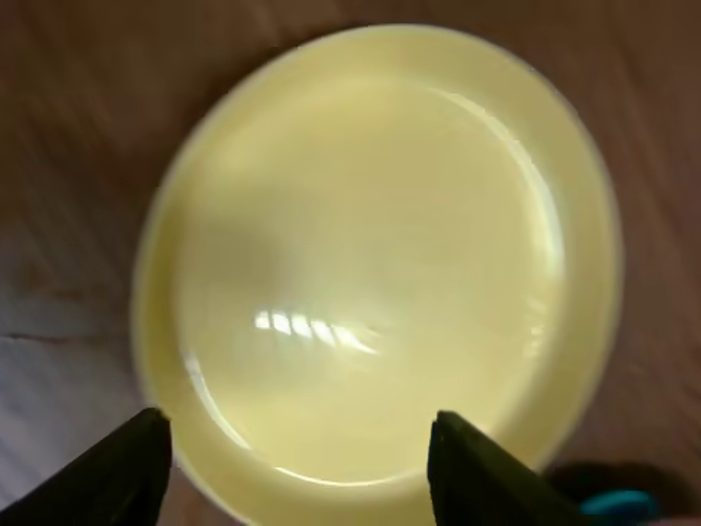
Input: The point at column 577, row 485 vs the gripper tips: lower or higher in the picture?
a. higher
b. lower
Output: b.
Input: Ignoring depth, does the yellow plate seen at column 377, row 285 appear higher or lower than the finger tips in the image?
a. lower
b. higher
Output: b.
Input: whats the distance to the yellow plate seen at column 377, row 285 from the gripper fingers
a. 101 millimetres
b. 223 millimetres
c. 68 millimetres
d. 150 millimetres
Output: a.
